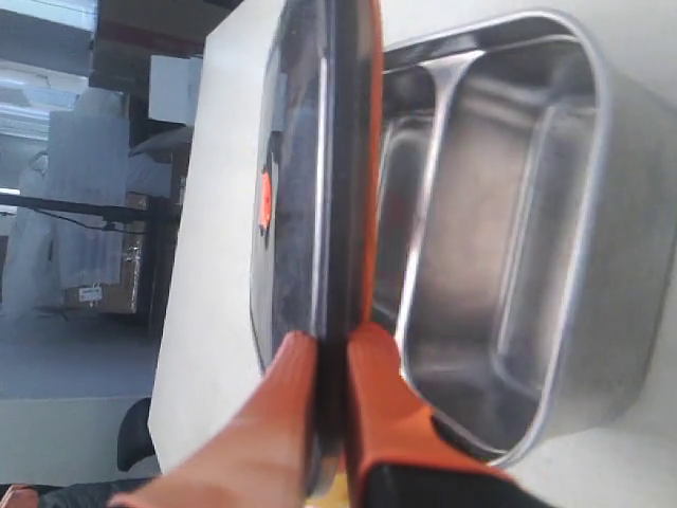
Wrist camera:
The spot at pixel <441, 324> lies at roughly 23 centimetres from the camera.
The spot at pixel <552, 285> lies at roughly 22 centimetres from the camera.
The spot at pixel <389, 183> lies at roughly 34 centimetres from the camera.
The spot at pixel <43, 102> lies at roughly 284 centimetres from the camera.
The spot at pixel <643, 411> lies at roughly 18 centimetres from the camera.
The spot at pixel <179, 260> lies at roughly 93 centimetres from the camera.
